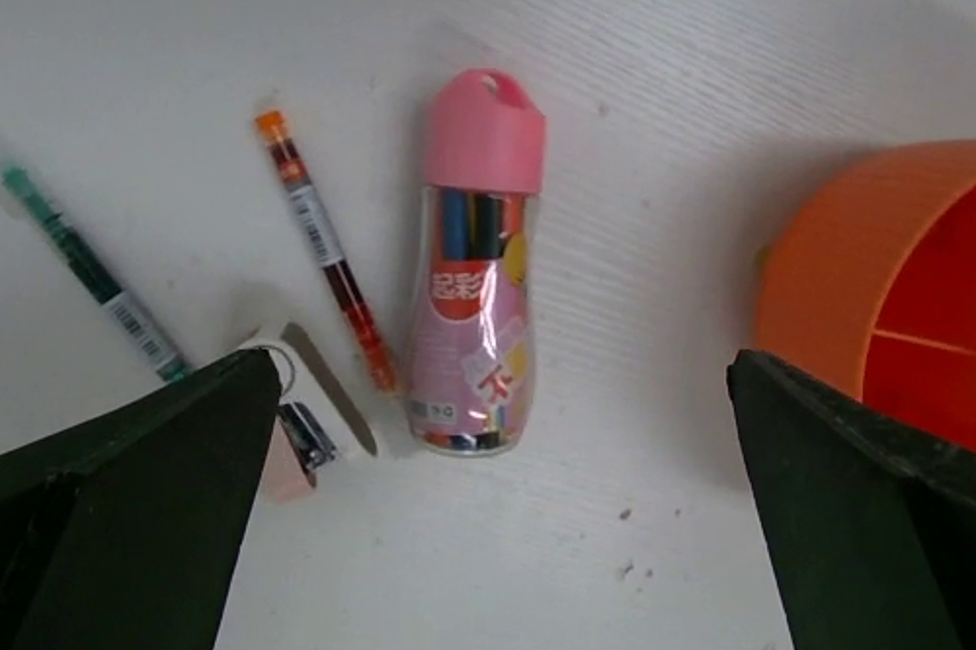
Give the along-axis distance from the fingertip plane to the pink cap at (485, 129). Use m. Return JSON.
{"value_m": 0.117}
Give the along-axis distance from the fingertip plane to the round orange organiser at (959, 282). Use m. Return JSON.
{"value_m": 0.084}
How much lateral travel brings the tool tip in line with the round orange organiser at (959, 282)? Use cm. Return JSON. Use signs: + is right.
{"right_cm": 15.4}
